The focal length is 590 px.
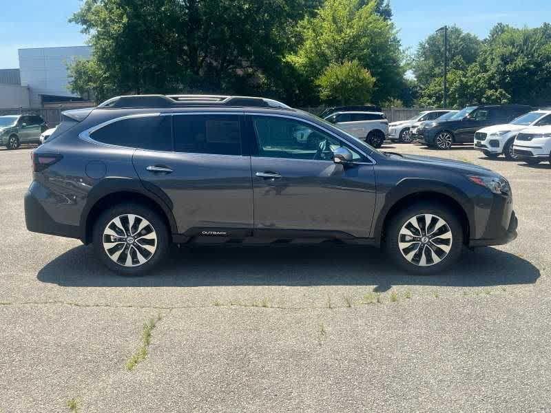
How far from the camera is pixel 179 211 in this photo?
5.96 meters

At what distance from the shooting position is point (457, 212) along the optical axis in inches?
239

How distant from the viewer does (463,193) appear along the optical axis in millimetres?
5945

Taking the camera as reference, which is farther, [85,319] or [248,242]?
[248,242]

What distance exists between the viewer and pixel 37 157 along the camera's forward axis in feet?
19.9

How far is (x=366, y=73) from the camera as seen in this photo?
3584 cm

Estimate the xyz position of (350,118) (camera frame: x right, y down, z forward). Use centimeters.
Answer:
(338, -397, 2639)

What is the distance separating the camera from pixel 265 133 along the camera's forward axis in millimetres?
6117

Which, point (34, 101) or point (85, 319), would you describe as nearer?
point (85, 319)

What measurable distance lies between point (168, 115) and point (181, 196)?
0.91 metres

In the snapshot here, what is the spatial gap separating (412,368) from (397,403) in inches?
19.3

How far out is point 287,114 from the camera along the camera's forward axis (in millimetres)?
6176

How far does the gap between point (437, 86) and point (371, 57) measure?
56.3 feet

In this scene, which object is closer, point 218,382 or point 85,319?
point 218,382

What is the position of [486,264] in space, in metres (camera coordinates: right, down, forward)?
(2.35, 0.65, 6.54)

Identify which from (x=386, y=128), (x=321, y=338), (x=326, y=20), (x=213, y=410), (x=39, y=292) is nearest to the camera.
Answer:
(x=213, y=410)

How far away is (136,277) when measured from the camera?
19.9 feet

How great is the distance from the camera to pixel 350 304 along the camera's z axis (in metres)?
5.18

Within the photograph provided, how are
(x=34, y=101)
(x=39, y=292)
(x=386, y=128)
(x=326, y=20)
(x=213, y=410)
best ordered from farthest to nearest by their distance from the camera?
(x=34, y=101) > (x=326, y=20) > (x=386, y=128) > (x=39, y=292) > (x=213, y=410)

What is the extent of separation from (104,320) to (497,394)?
9.95 ft

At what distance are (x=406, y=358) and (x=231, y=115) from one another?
126 inches

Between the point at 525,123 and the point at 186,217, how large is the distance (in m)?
16.5

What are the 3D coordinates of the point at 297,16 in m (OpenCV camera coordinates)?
(1.26, -11.06, 34.16)
